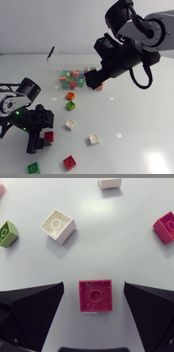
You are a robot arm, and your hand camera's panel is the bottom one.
the white brick near (58, 225) camera distance ... 121 mm
the red brick near (95, 295) width ... 32 mm
camera range to the bench near (127, 250) ... 129 mm
nearer of the red brick near (95, 295) and the green brick near (6, 233) ... The red brick
